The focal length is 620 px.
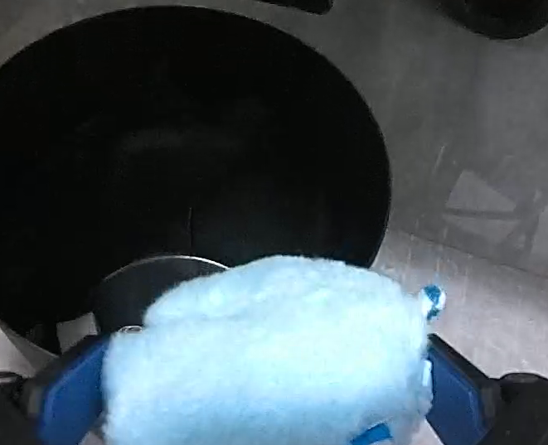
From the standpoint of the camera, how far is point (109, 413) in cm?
11.3

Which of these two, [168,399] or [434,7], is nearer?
[168,399]

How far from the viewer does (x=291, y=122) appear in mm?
371

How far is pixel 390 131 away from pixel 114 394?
59.4 centimetres

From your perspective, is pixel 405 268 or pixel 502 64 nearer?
pixel 405 268

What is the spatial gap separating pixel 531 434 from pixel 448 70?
2.358 ft

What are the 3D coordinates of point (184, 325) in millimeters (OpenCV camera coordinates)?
(-19, 22, 128)

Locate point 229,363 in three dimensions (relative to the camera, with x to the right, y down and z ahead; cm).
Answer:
(-0.8, 2.7, 11.6)

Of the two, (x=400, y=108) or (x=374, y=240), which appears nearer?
(x=374, y=240)

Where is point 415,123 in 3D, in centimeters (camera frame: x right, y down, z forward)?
(16.1, -11.1, 68.2)

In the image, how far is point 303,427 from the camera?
0.109 metres

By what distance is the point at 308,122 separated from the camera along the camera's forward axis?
1.182 ft

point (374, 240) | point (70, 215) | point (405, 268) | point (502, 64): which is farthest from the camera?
point (502, 64)

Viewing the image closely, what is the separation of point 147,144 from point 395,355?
33.6 cm

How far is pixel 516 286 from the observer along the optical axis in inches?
23.09

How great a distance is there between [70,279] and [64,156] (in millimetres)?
137

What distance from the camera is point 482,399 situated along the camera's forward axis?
0.099 metres

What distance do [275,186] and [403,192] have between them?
243mm

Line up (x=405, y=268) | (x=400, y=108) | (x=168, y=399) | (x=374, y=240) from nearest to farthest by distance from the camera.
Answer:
(x=168, y=399) → (x=374, y=240) → (x=405, y=268) → (x=400, y=108)

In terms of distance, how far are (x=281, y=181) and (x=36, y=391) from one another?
327mm

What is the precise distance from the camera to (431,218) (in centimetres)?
61.7

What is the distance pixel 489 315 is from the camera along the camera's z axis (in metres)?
0.567

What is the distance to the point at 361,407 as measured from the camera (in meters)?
0.111
